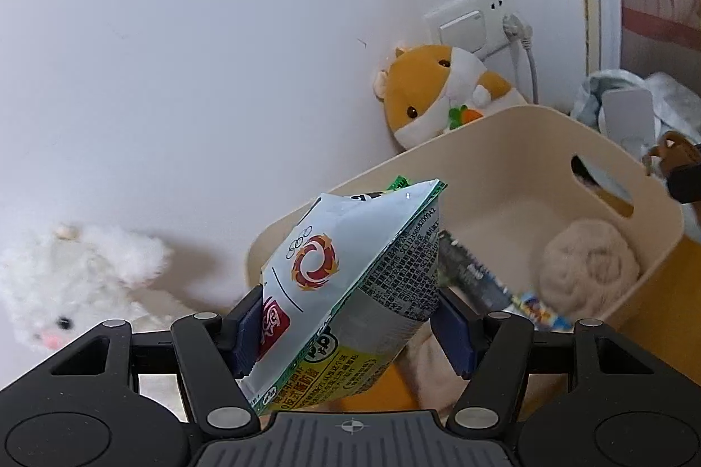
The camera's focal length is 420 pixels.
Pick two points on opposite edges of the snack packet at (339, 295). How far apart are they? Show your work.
Physical span ≈ 5.5 cm
Edge pixels: (262, 290), (437, 303)
Apparent span = √((437 - 262)² + (303 - 290)²) = 175 px
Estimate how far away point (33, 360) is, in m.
0.320
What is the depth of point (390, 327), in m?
0.121
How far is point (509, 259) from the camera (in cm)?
37.9
